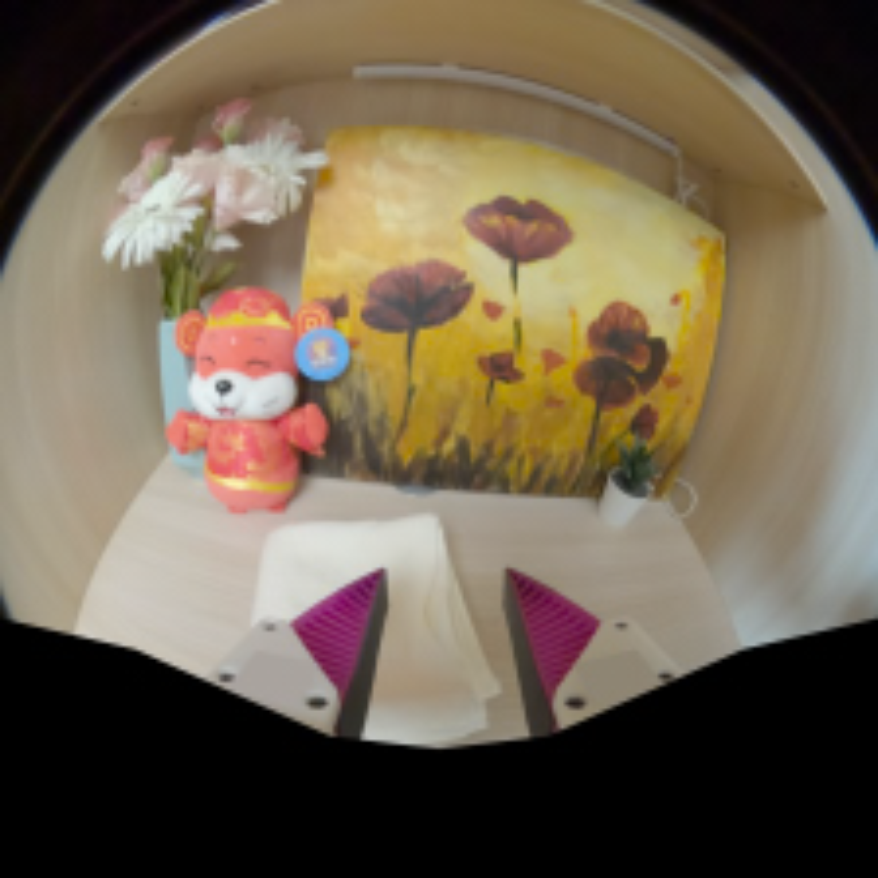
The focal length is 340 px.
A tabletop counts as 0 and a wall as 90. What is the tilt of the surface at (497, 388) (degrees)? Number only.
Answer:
80
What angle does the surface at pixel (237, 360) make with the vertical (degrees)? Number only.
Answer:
33
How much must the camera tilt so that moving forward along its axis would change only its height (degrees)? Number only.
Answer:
56
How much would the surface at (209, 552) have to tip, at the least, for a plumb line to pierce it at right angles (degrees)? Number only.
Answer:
0
